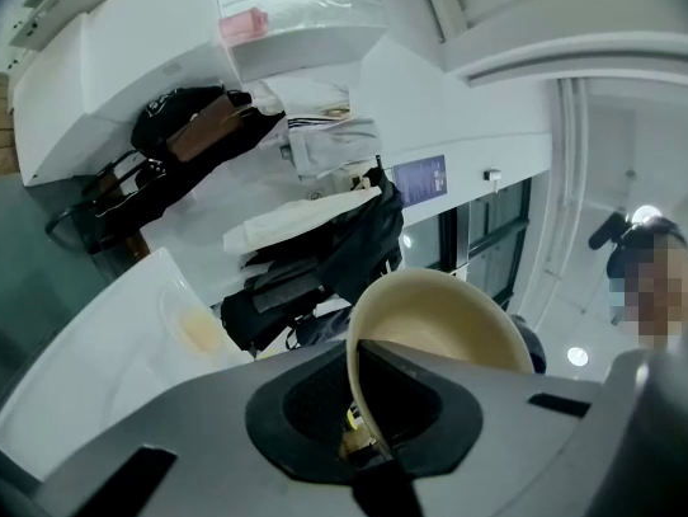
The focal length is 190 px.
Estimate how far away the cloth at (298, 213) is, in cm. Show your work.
Physical size ≈ 11.8 cm
Edges: (294, 201), (306, 230)
Size in pixels = √((306 - 294)² + (230 - 201)²) = 31 px
Depth = focal length × physical size / size in pixels = 190 × 11.8 / 31 = 72.3 cm
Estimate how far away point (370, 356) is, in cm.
8.9
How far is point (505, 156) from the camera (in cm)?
150.4
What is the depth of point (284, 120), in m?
0.65
